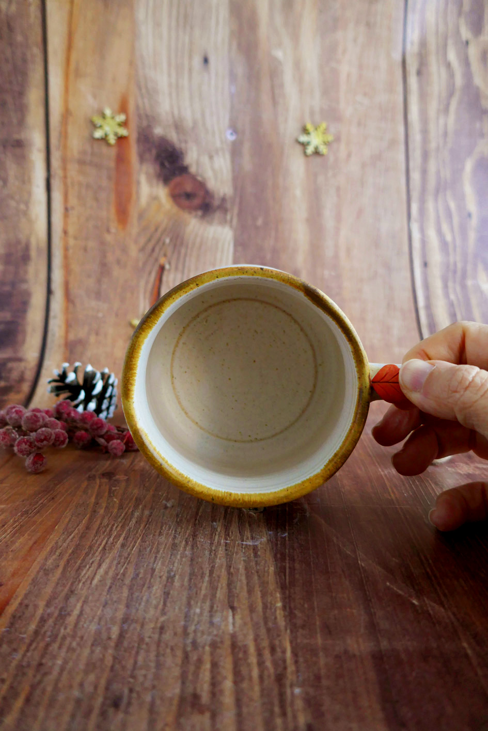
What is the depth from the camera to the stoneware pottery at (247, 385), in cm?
21.5
